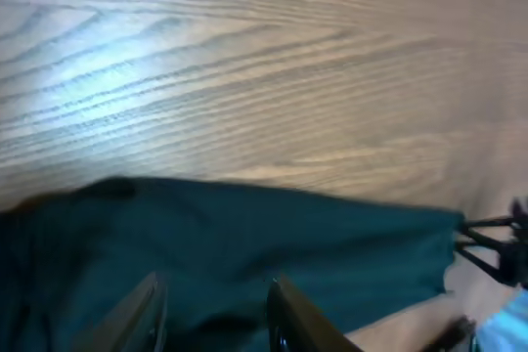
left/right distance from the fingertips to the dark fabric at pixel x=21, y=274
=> 12.6 cm to the left
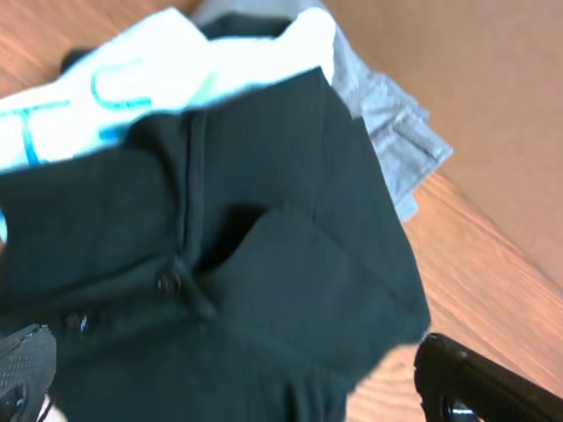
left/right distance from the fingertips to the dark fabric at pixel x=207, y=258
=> 1.4 cm to the left
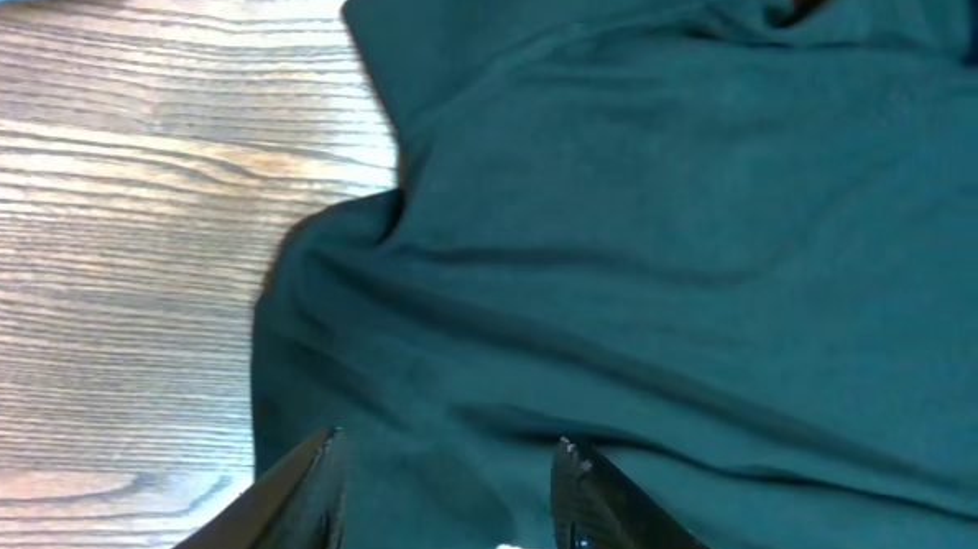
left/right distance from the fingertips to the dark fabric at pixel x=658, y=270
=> 10.1 cm to the right
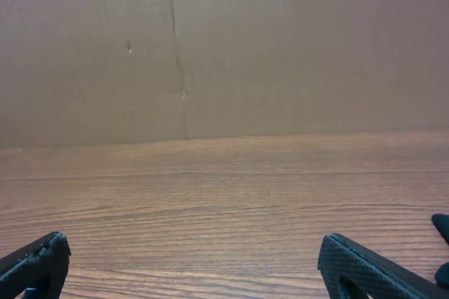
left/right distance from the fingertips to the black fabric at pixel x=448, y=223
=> 29.8 cm to the right
